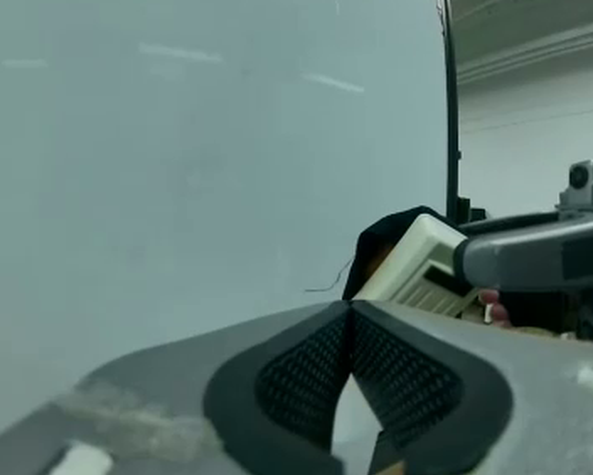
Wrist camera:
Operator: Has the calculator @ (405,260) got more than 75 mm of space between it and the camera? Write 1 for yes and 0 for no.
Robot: 1
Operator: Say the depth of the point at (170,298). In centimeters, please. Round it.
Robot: 22 cm
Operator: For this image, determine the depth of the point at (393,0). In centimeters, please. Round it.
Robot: 22 cm
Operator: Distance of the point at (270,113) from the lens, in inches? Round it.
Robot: 8 in
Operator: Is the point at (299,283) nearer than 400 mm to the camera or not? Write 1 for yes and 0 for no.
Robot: 1
